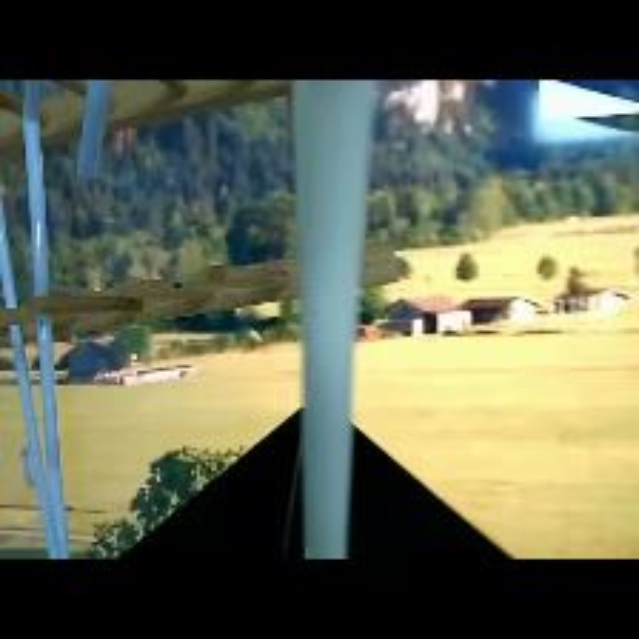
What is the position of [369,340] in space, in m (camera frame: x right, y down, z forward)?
(0.033, 0.005, 0.316)

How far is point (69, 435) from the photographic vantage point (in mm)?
357

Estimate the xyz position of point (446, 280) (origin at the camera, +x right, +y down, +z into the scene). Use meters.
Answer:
(0.066, -0.022, 0.305)

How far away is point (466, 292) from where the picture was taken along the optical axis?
30.4 centimetres

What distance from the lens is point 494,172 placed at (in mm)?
297

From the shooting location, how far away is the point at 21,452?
0.363m

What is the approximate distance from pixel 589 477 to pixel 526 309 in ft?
0.253

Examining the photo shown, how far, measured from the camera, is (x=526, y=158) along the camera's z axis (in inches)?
11.57

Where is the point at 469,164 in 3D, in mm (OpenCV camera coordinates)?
(75, -73, 299)

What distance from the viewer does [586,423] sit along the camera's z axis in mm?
294

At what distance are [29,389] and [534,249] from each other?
10.26 inches

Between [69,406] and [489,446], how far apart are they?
0.210m

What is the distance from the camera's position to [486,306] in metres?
0.302

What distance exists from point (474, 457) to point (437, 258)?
91mm

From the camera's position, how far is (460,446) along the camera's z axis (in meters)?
0.308

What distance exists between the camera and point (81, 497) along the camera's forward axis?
14.00 inches

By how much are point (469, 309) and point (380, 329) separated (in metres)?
0.040

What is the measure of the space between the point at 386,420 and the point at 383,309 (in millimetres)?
51
